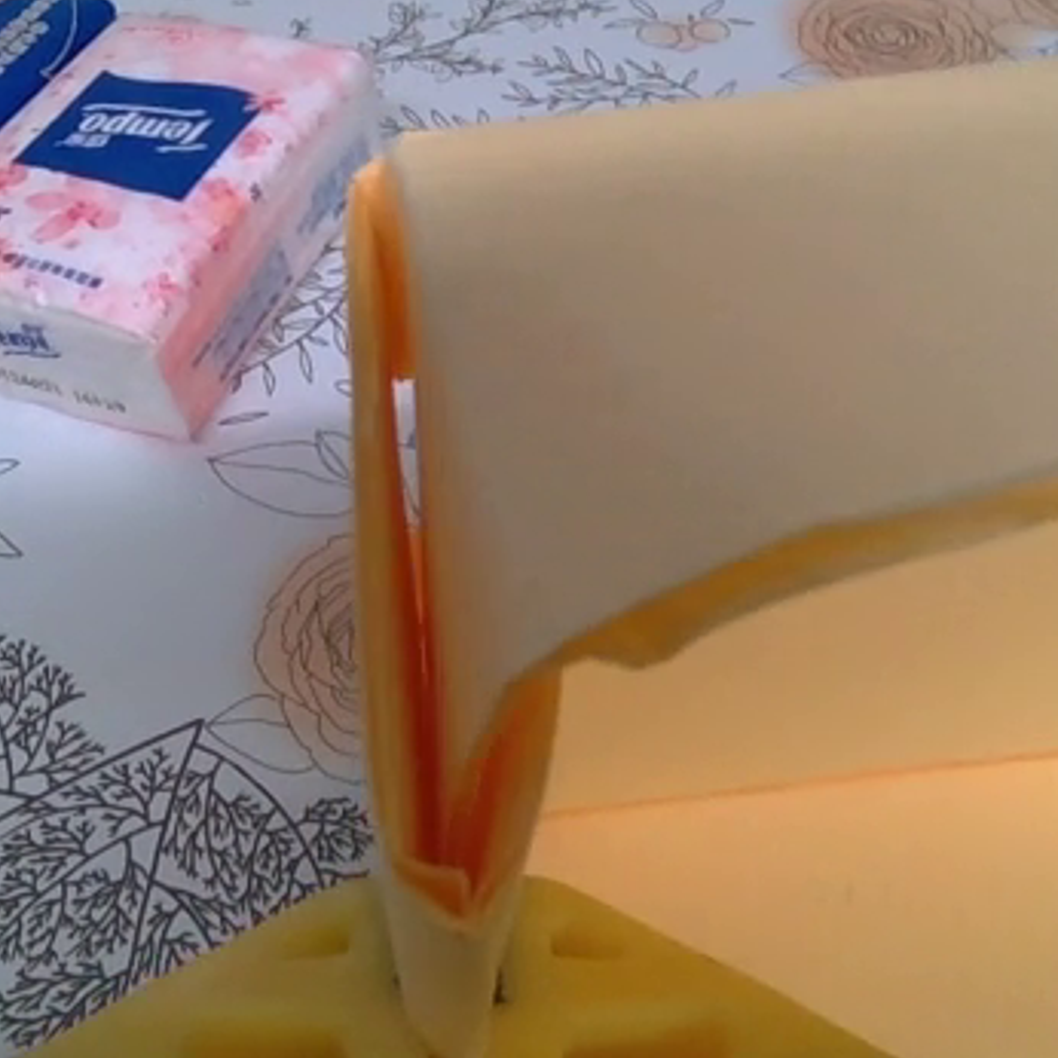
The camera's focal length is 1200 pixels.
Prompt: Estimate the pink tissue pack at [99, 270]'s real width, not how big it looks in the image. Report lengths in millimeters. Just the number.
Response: 55

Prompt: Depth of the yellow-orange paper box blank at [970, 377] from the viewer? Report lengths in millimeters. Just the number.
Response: 56

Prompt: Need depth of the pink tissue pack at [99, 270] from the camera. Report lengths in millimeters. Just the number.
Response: 173

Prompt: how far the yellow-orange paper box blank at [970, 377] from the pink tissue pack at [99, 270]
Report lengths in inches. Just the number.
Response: 5.6

